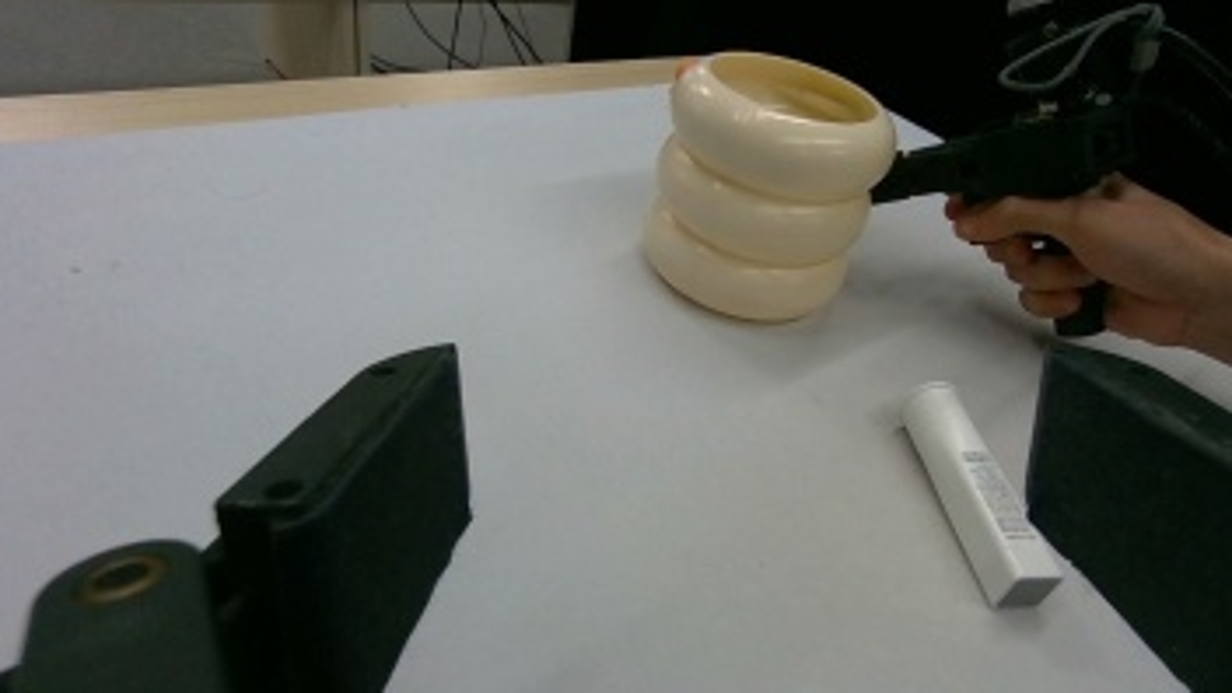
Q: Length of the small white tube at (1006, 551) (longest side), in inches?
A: 3.6 inches
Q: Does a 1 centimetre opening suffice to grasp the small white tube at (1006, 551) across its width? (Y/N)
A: N
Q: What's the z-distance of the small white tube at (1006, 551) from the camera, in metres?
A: 0.252 metres
